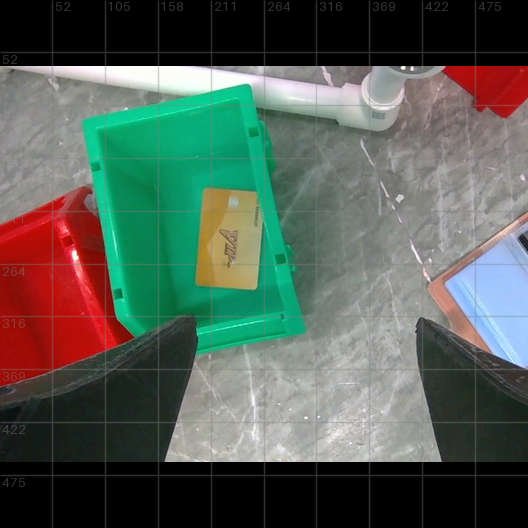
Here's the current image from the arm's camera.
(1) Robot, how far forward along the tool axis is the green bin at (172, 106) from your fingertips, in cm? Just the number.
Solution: 17.4
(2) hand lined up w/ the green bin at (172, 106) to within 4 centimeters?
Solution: No.
